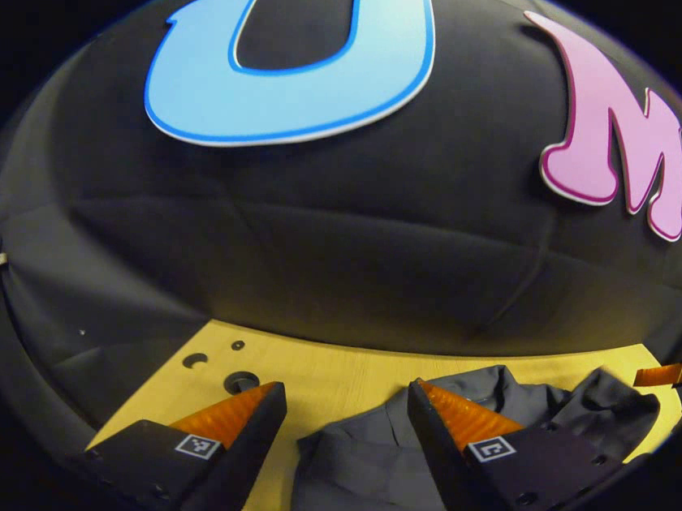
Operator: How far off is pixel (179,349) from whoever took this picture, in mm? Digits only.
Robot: 348
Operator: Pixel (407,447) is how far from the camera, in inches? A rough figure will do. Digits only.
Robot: 8
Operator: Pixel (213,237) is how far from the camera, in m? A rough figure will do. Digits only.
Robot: 0.28
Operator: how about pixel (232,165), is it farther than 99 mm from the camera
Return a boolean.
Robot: true
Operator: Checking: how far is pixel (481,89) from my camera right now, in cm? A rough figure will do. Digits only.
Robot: 15
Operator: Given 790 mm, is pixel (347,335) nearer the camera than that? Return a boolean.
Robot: true
